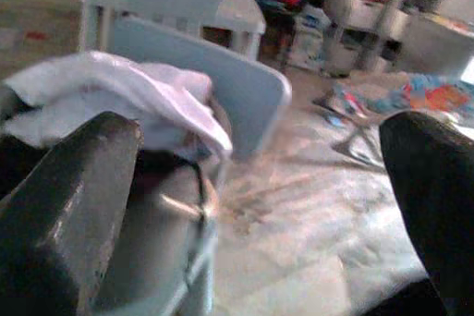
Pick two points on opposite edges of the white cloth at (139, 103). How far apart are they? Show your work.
Actual span ~ 26.2 cm
Edges: (18, 96), (209, 108)
Span in the image = sqrt((209 - 18)**2 + (108 - 96)**2) = 191 px
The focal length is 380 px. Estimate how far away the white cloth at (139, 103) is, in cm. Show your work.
Distance = focal length * actual span / span in the image = 380 * 26.2 / 191 = 52.1 cm
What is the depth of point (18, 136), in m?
0.434
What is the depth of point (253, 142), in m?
0.660
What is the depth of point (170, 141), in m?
0.469
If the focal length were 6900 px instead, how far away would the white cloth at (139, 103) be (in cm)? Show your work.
Distance = focal length * actual span / span in the image = 6900 * 26.2 / 191 = 946.5 cm
